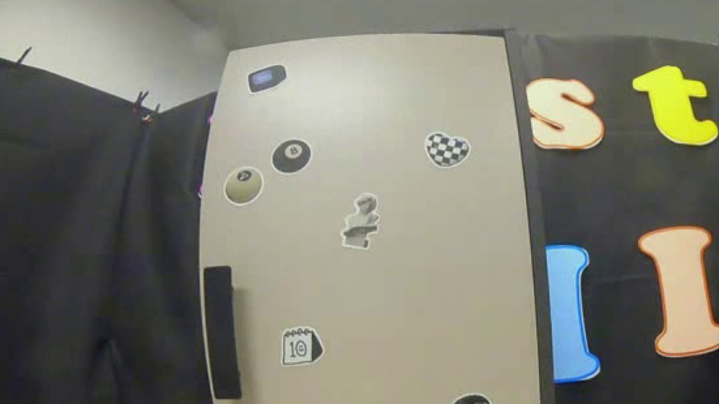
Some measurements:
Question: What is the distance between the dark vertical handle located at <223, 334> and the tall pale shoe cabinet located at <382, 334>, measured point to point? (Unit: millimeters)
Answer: 132 millimeters

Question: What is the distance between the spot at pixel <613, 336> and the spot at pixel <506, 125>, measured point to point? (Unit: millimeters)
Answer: 562 millimeters

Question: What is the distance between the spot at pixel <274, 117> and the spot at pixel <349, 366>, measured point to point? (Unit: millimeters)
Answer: 266 millimeters

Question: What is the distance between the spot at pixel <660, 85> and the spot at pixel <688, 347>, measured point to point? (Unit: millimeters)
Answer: 691 millimeters

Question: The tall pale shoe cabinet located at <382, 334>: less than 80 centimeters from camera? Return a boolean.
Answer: True

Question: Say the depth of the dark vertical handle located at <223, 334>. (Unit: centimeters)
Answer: 32.3 centimeters

